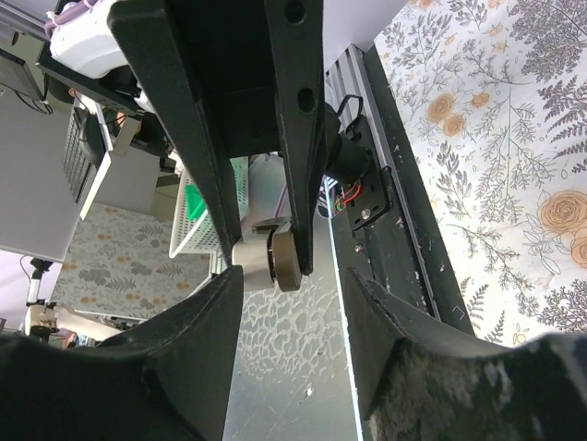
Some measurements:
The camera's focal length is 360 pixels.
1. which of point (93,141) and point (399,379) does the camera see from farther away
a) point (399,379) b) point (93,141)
b
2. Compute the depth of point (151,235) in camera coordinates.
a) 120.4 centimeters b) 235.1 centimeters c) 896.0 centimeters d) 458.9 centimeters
b
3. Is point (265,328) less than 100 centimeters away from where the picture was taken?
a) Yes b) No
a
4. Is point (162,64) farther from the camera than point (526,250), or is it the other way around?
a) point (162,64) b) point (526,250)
b
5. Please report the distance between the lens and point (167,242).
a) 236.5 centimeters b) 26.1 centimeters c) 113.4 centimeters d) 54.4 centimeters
a
